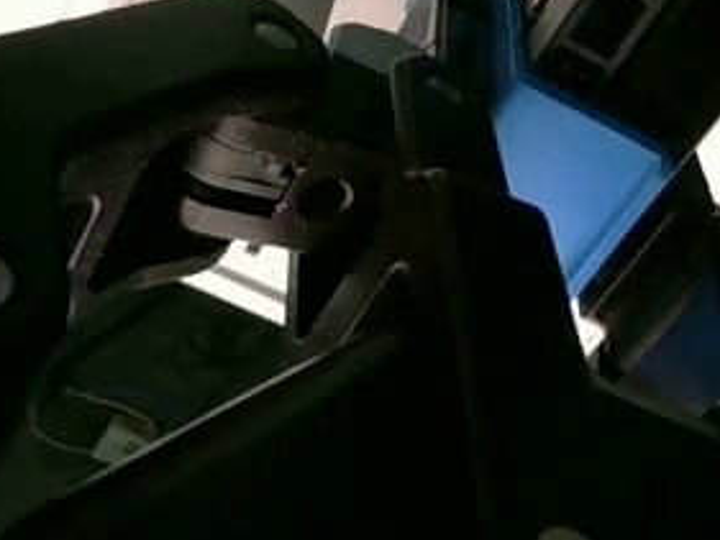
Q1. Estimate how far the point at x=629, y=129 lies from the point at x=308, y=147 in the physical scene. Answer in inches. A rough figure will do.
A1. ~2 in

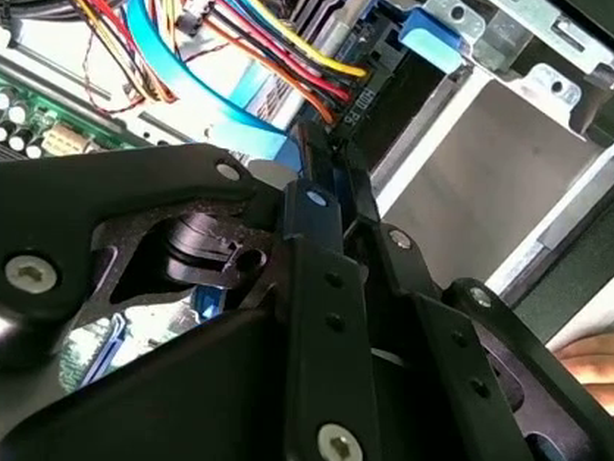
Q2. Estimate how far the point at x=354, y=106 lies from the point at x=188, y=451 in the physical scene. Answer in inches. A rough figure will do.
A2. ~4 in

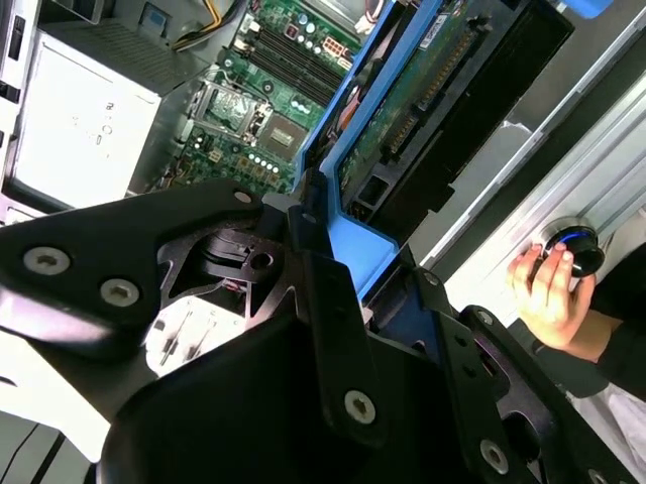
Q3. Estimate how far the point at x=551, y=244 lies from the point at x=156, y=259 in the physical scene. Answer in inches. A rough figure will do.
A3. ~21 in

